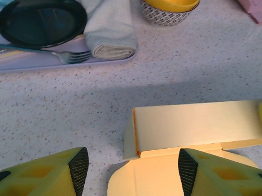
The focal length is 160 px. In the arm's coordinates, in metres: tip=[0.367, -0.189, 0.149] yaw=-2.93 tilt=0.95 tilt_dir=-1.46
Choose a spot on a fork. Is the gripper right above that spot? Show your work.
Fork: at (70, 57)
Spot straight below the gripper: (120, 168)
Gap right in the picture ≈ -0.092 m
Gap up in the picture ≈ 0.171 m
Picture right, in the arm's axes = (cos(yaw), sin(yaw)) = (cos(-2.93), sin(-2.93)) = (-0.978, -0.210)
Picture up, in the arm's axes = (-sin(yaw), cos(yaw)) = (0.210, -0.978)
Move = gap right × picture right + gap up × picture up = -0.092 × (-0.978, -0.210) + 0.171 × (0.210, -0.978) = (0.126, -0.148) m
New position = tip + move = (0.367, -0.189) + (0.126, -0.148) = (0.493, -0.337) m
Distance to move = √(0.126² + (-0.148)²) = 0.194 m
Lined up (within 0.02 m)? 0.194 ≥ 0.02, so no
